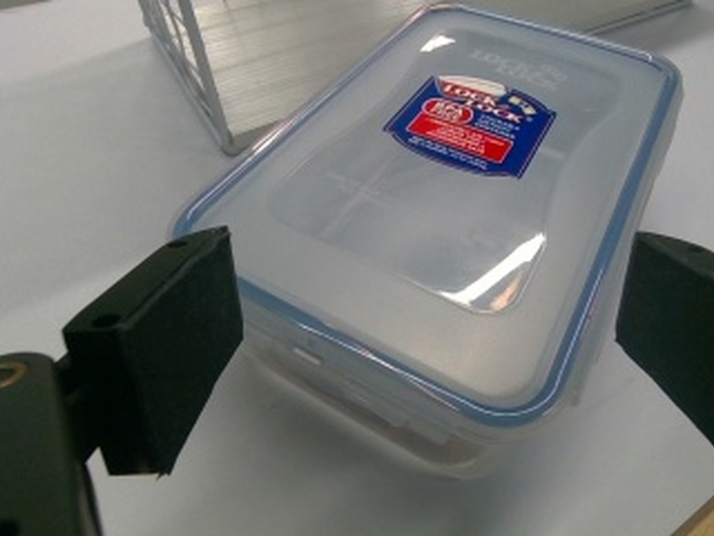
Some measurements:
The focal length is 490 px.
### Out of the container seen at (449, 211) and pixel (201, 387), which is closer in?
pixel (201, 387)

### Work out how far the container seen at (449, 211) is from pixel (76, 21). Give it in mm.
about 360 millimeters

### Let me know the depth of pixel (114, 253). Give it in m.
about 0.234 meters

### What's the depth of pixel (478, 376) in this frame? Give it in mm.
about 119 millimeters

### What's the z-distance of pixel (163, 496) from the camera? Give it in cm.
about 16.7 centimeters

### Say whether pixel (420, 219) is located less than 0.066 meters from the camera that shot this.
nope

